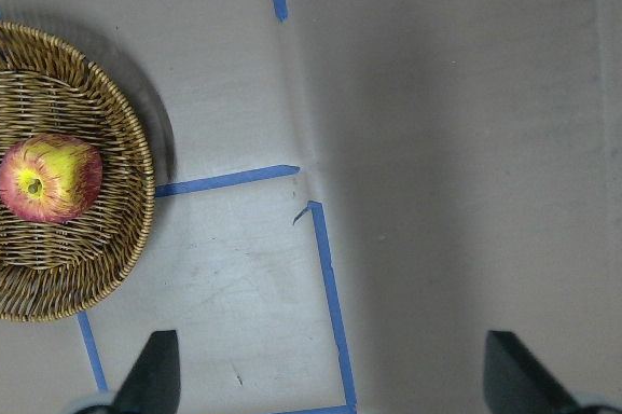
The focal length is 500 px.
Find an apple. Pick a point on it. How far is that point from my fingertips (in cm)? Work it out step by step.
Where the fingertips would meet: pixel (322, 302), depth ≈ 15.9 cm
Apple: pixel (51, 173), depth ≈ 36.5 cm
Ahead = object depth − fingertip depth = 36.5 − 15.9 = 20.6 cm
Right of the fingertips ≈ -18.2 cm
Down from the fingertips ≈ -4.4 cm
Total distance = √(ahead² + right² + down²) = √(20.6² + (-18.2)² + (-4.4)²) = 27.8 cm
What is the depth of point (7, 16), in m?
0.416
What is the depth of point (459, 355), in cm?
44.9
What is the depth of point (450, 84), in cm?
39.9
